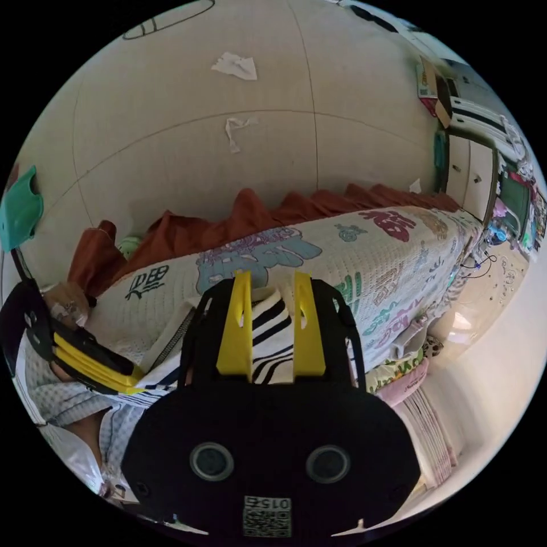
- What is the true 3D distance from the surface at <330, 269> to the surface at <318, 319>?
1) 6.9 inches 2) 15.9 inches 3) 24.2 inches 4) 10.4 inches
- 1) 6.9 inches
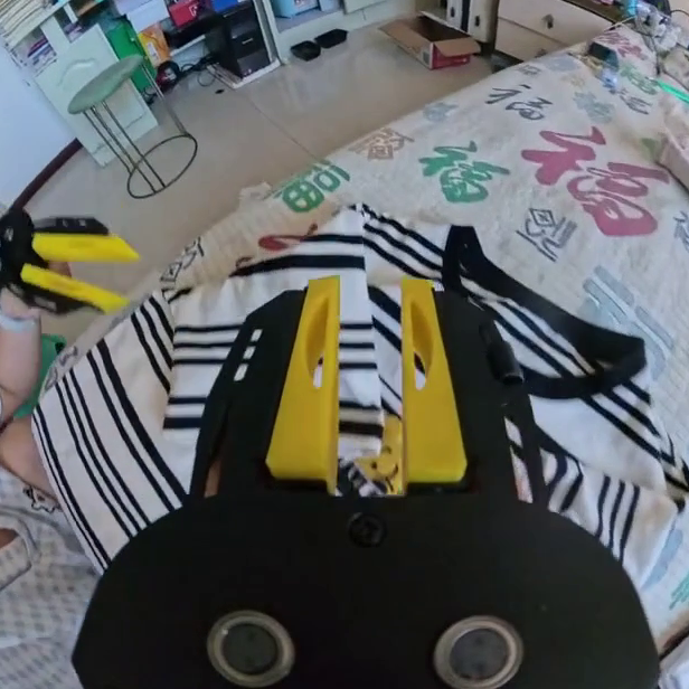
- What is the true 3D distance from the surface at <550, 169> to the surface at <313, 88>?
1) 211.1 inches 2) 55.9 inches 3) 108.7 inches 4) 410.2 inches
- 2) 55.9 inches
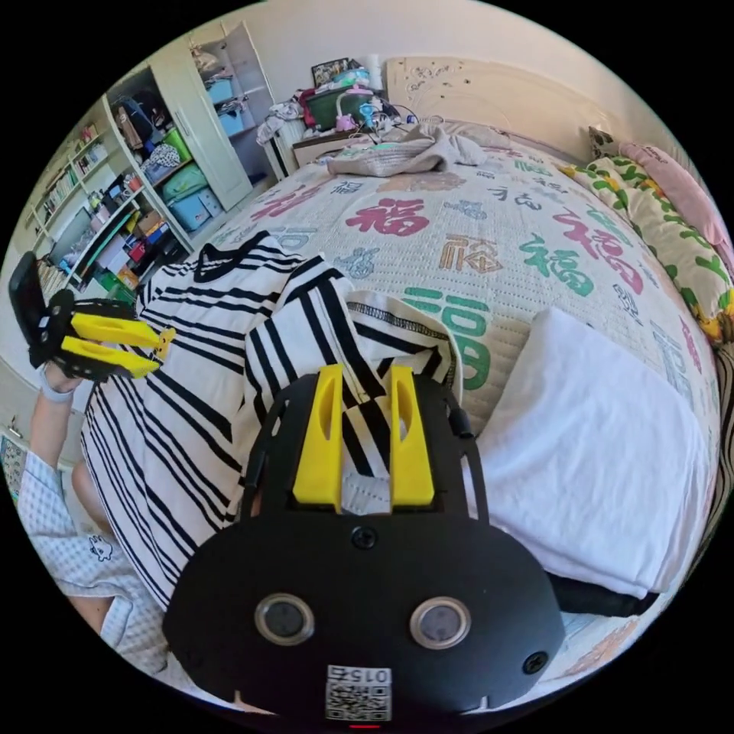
- What is the true 3D distance from the surface at <230, 225> to the surface at <209, 507>?
1) 27.5 inches 2) 54.1 inches 3) 7.1 inches 4) 14.0 inches
- 1) 27.5 inches
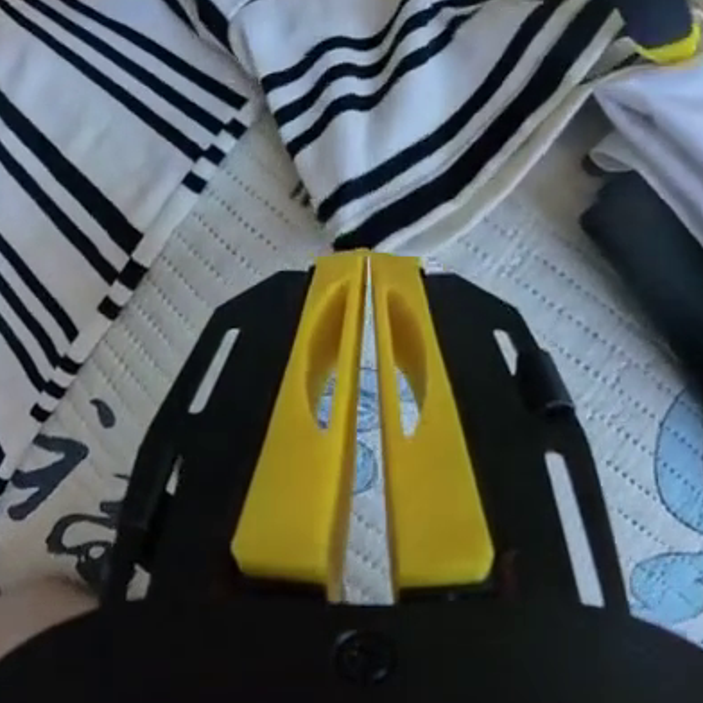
- What is the true 3D distance from the surface at <662, 377> to the surface at <334, 47>?
1) 2.0 inches 2) 0.9 inches 3) 4.3 inches 4) 9.0 inches
- 4) 9.0 inches
